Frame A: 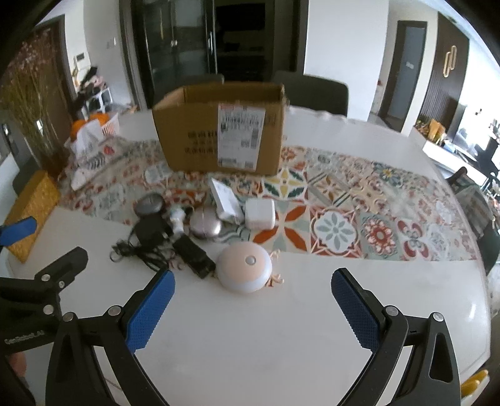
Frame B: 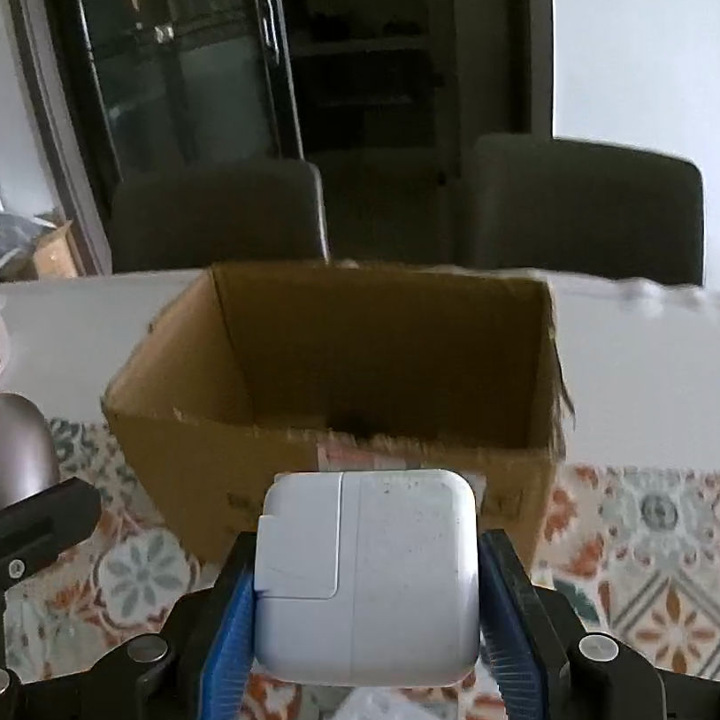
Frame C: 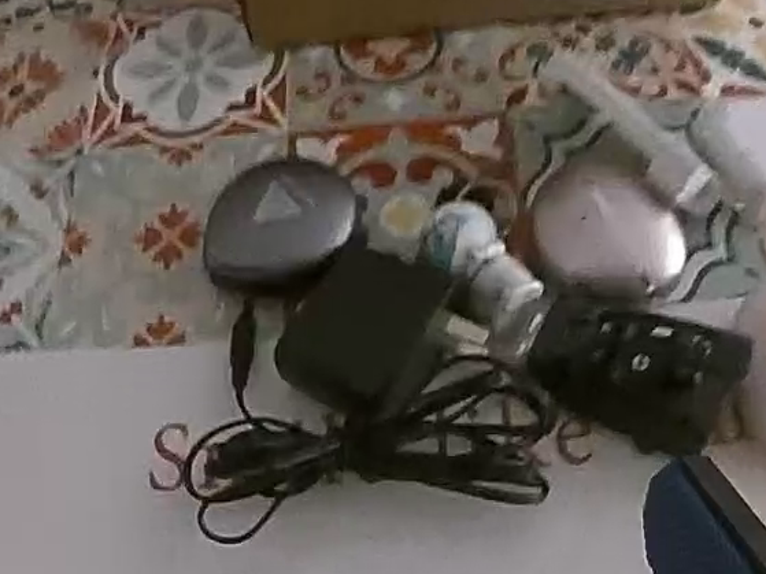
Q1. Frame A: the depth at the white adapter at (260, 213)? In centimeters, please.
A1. approximately 28.5 cm

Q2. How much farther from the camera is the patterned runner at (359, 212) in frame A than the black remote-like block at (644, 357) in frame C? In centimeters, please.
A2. 8.4 cm

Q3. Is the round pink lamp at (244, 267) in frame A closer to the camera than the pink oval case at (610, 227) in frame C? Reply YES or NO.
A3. YES

